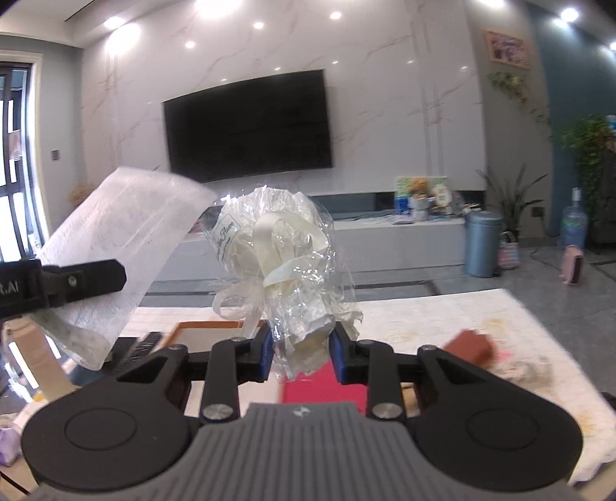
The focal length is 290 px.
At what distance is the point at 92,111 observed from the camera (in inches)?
67.68

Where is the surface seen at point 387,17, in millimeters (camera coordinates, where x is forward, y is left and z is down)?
(1382, -567, -1632)

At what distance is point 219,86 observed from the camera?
156.8 centimetres

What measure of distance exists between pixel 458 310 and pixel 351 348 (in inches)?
24.10

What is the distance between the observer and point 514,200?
65.01 inches

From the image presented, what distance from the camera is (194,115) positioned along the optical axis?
164.5cm

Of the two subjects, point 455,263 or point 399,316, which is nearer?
point 399,316

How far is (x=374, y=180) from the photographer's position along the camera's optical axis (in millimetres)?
1810

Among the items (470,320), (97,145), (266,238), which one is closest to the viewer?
(266,238)

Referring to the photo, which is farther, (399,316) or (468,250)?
(468,250)

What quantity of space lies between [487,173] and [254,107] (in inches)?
65.21

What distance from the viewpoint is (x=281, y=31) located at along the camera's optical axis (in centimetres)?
148.5

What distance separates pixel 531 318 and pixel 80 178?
9.811ft

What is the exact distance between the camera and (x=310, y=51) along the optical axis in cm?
153.1

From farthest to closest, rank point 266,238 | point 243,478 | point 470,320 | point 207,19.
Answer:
point 207,19, point 470,320, point 266,238, point 243,478

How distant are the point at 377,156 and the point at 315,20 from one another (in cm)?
106.0

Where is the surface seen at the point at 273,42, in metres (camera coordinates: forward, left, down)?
(1.519, 0.205, -1.438)

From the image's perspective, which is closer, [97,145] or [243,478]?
[243,478]

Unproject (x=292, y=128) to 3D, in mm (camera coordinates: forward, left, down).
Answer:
(1643, 73, -799)

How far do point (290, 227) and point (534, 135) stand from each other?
2.445 m

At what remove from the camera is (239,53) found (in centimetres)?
155.7

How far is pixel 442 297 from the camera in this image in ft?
2.168

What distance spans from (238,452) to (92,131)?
8.963ft
